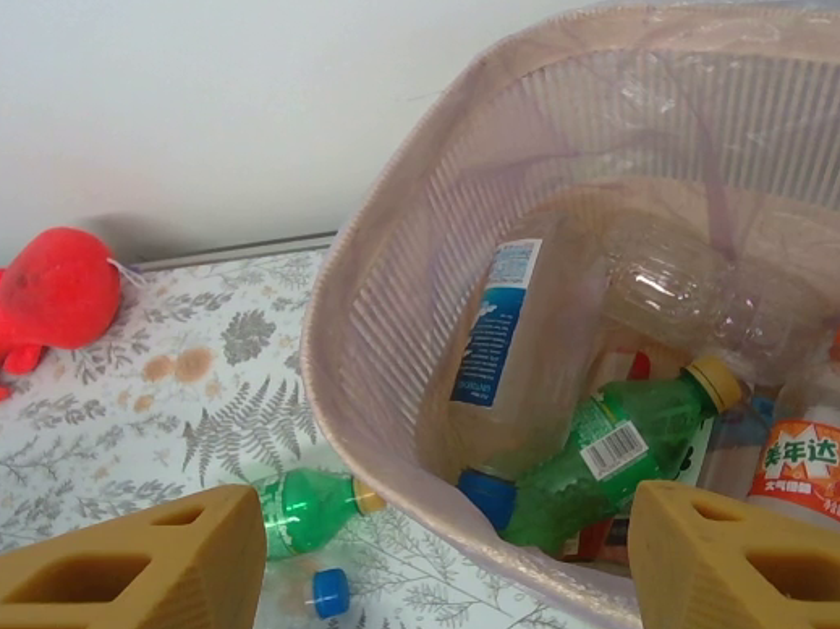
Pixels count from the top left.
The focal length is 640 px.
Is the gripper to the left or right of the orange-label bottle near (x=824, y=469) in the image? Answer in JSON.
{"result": "left"}
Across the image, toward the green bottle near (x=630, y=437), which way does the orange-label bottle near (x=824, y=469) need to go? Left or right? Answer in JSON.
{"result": "left"}
